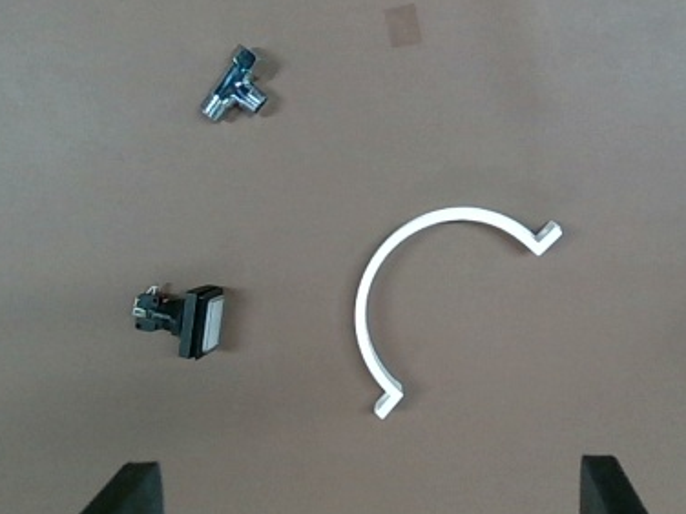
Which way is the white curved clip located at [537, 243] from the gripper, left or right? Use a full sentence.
The lateral correction needed for the white curved clip located at [537, 243] is to the right.
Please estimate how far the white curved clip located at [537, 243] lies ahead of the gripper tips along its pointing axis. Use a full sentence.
The approach-axis offset between the TCP and the white curved clip located at [537, 243] is 36.3 cm.
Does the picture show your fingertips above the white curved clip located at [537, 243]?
No.
